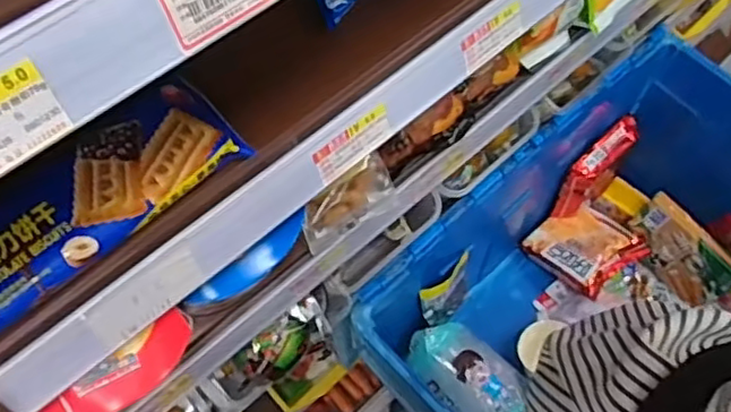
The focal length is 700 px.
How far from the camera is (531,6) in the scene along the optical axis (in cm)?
53.6

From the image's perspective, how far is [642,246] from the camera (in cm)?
100.6

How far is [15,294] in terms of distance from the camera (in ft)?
1.188

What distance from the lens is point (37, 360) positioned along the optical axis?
38.4 centimetres

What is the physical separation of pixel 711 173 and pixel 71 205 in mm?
892

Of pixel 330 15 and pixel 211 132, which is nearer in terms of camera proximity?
pixel 211 132

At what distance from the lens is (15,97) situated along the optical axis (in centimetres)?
23.4

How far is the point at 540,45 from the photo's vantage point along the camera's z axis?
66.8 cm

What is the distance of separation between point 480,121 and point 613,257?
447 mm

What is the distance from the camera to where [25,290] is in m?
0.363

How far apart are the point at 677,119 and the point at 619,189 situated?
0.140 meters

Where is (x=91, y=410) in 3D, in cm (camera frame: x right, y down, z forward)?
(-16.6, 12.4, 42.2)

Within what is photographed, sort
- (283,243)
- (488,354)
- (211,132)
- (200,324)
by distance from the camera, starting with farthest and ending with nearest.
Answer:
(488,354), (200,324), (283,243), (211,132)

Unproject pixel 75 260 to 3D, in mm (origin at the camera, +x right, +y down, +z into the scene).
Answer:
(-157, 30, 376)

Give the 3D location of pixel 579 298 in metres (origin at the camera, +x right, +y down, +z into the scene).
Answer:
(0.307, 0.132, 0.996)

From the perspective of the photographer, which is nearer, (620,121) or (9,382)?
(9,382)

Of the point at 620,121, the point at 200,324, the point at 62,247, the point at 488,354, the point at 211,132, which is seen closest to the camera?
the point at 62,247

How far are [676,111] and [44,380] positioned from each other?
0.875 m

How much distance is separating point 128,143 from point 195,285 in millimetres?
97

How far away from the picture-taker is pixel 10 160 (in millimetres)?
242

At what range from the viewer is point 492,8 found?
0.515m

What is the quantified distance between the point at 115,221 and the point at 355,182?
0.237 m

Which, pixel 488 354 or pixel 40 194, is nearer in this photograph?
pixel 40 194
